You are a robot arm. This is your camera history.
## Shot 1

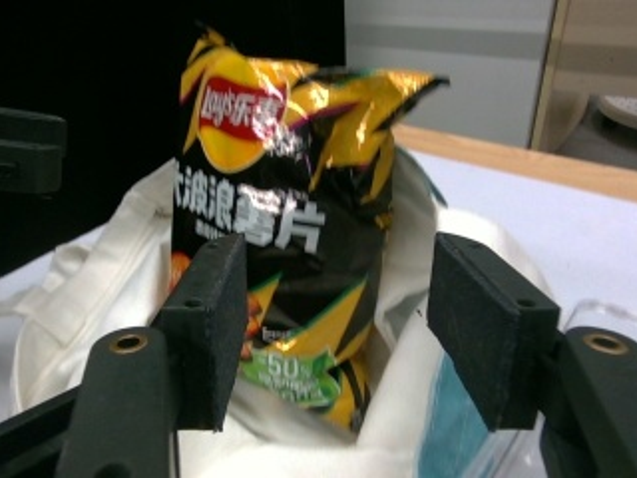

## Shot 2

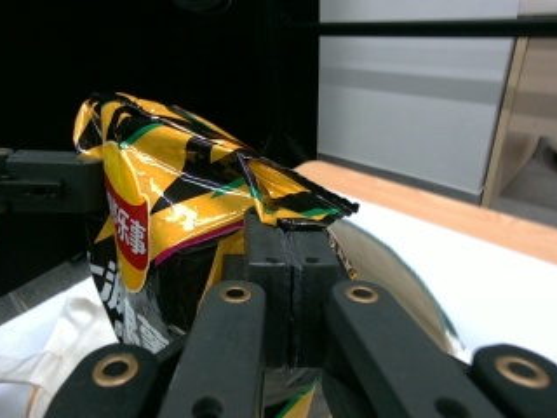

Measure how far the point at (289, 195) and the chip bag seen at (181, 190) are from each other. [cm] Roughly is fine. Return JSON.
{"estimate_cm": 4}
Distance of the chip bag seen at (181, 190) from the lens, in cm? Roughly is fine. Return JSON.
{"estimate_cm": 14}
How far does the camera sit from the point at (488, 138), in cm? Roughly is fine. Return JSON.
{"estimate_cm": 136}
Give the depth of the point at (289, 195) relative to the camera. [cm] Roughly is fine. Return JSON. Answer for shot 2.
{"estimate_cm": 14}
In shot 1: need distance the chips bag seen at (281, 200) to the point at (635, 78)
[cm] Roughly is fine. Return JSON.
{"estimate_cm": 139}
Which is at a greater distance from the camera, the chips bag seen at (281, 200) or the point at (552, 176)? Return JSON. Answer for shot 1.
{"estimate": "point at (552, 176)"}
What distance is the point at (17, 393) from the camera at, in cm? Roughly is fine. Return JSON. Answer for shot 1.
{"estimate_cm": 23}
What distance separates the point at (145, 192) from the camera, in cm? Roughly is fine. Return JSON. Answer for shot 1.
{"estimate_cm": 33}
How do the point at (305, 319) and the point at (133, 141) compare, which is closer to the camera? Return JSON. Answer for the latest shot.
{"estimate": "point at (305, 319)"}
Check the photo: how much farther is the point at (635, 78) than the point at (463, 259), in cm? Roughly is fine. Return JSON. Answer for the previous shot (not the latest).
{"estimate_cm": 110}
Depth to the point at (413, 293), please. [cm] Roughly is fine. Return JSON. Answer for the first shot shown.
{"estimate_cm": 23}
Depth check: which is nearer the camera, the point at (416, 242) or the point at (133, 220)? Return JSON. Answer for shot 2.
{"estimate": "point at (133, 220)"}
